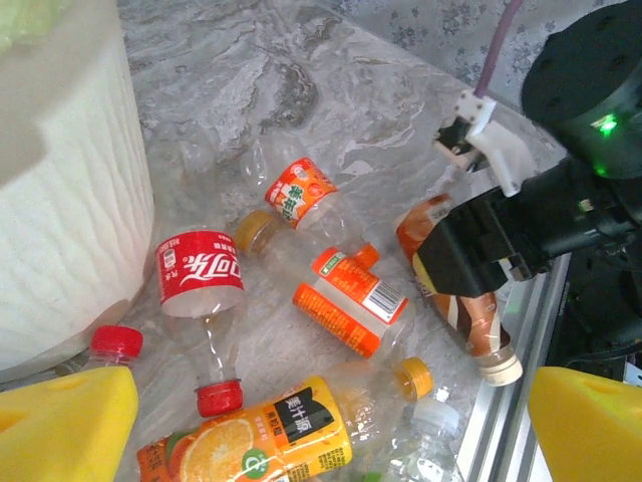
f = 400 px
Up-down offset from the TCP line to the juice bottle @ x=252, y=437, per the wrist camera?
Answer:
To bring the jaws onto the juice bottle @ x=252, y=437 vertically in the wrist view, the gripper should travel 14.0 cm down.
Do we move right or left to line up with the Coke bottle @ x=202, y=272?
Answer:
The lateral correction needed for the Coke bottle @ x=202, y=272 is to the left.
Quick one: lateral offset from the jaws to the orange-label bottle @ x=346, y=302?
Answer:
Laterally, the orange-label bottle @ x=346, y=302 lies away from the gripper tips by 1.2 cm right.
